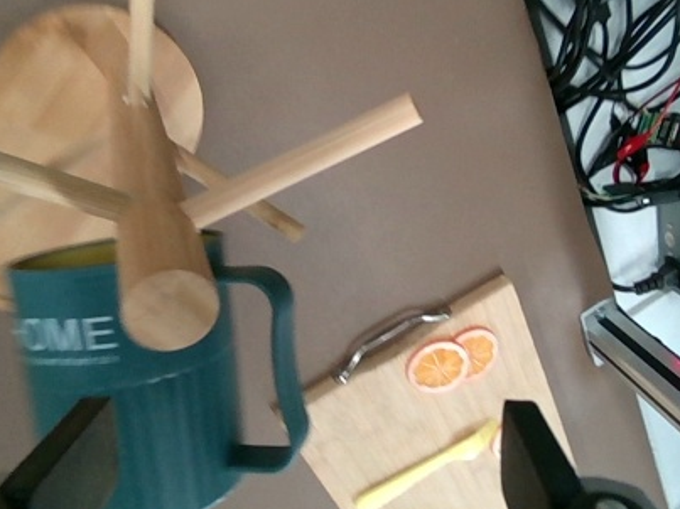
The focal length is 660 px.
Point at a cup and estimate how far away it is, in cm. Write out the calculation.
Position in the image: (184, 457)
Opposite edges: (33, 403), (294, 356)
Apparent size = sqrt((294 - 33)^2 + (403 - 356)^2) = 265 px
Actual size: about 9.3 cm
Depth = focal length * actual size / apparent size = 660 * 9.3 / 265 = 23.2 cm
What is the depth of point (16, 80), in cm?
38.7
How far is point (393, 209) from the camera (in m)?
0.529
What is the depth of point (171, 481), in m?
0.217
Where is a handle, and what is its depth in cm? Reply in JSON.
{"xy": [248, 457], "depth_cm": 24.2}
